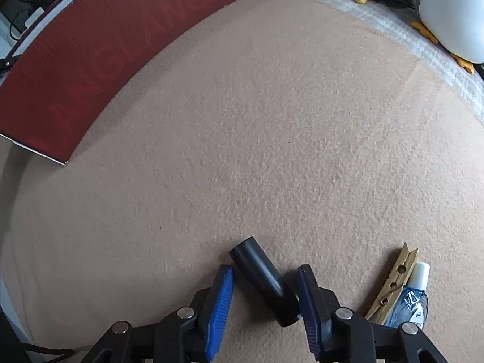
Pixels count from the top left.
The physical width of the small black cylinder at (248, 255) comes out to 1.5 cm.
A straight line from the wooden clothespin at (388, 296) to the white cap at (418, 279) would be 2.4 cm long.
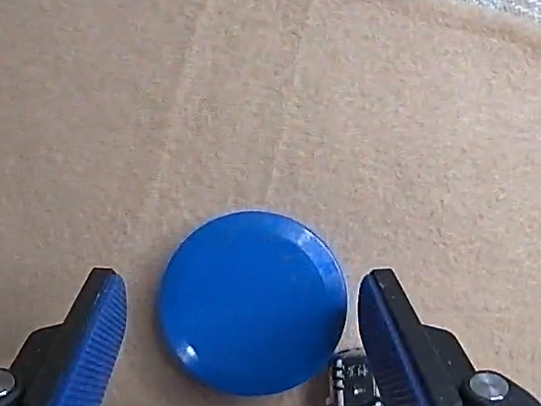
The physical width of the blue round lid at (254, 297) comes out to 4.8 cm.
